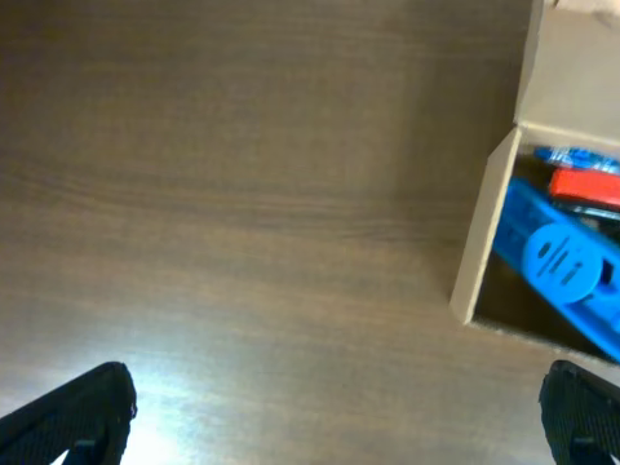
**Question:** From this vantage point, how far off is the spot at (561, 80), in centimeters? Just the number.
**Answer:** 26.9

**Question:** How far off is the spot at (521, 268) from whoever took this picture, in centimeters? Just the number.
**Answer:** 29.8

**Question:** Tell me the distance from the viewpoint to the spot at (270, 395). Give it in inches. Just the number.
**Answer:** 15.7

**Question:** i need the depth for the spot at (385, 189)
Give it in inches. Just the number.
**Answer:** 14.9

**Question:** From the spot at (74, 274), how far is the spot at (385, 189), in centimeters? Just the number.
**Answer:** 33.8

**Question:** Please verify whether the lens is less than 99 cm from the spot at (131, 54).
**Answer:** yep

